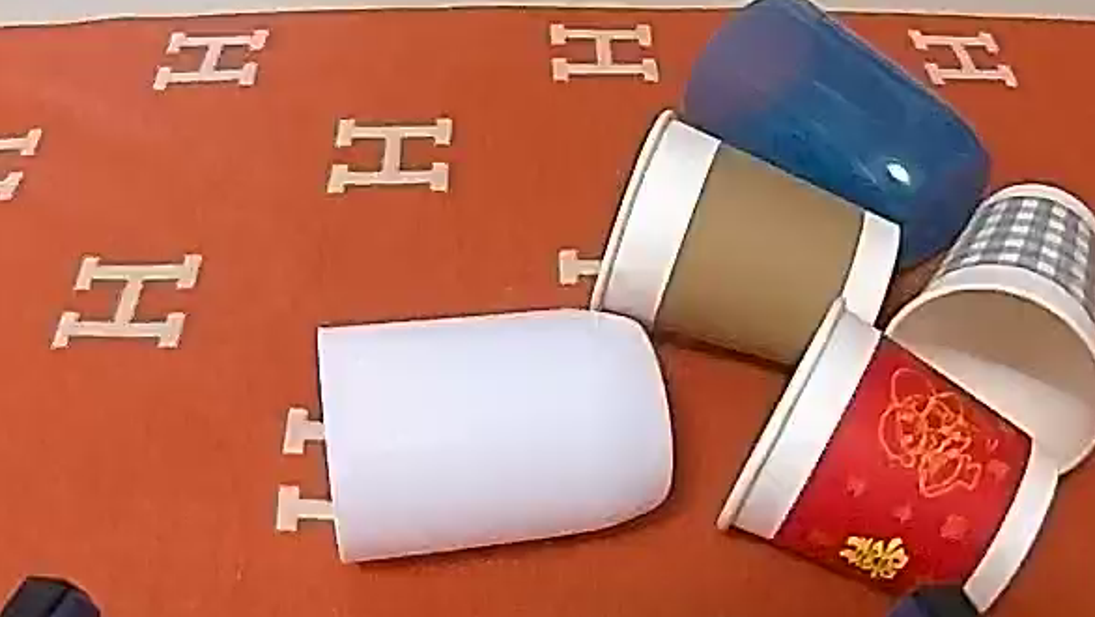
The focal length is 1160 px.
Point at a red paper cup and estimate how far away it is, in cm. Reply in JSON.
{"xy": [884, 473], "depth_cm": 29.4}
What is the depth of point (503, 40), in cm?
54.4
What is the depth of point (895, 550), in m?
0.297
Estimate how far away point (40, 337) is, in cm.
39.8
